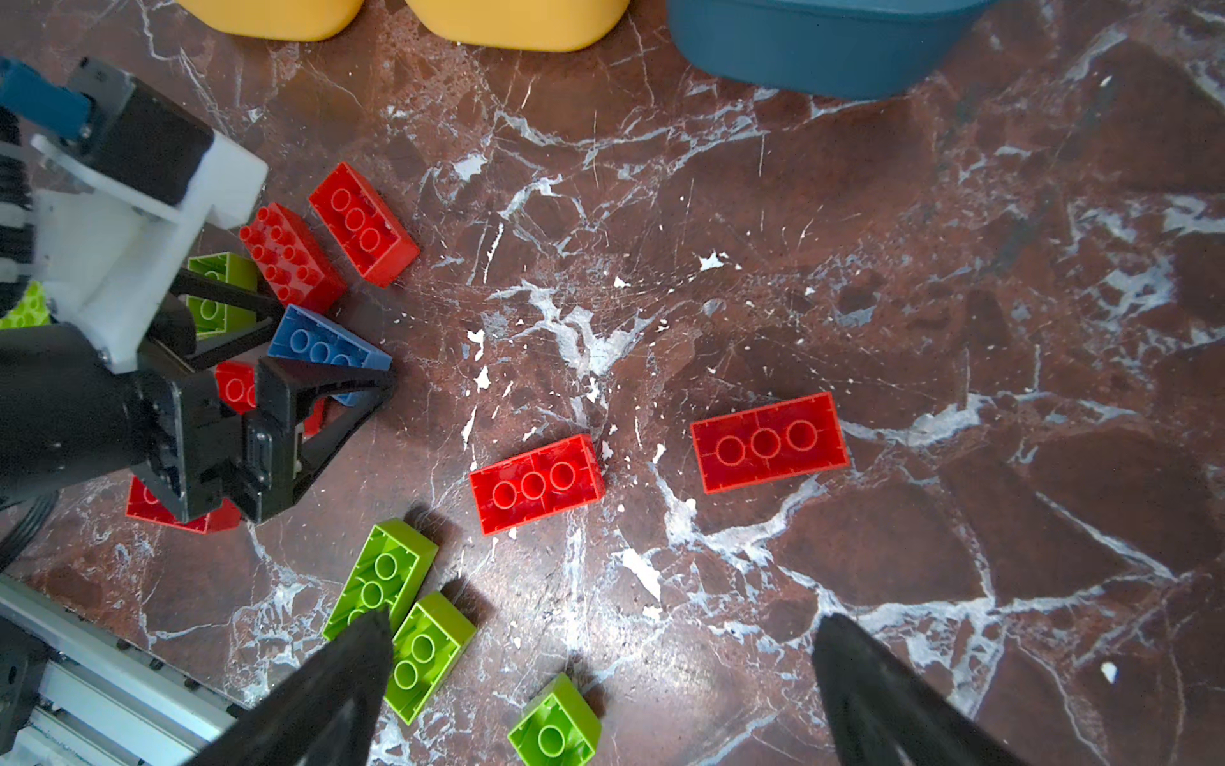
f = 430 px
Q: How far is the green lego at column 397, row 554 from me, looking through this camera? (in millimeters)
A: Approximately 234 millimeters
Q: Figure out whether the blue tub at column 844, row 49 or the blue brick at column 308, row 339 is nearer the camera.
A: The blue tub
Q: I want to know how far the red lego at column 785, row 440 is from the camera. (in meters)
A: Approximately 0.199 meters
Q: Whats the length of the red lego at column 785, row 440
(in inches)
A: Approximately 2.5 inches
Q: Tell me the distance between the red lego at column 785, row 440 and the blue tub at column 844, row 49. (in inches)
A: Approximately 6.4 inches
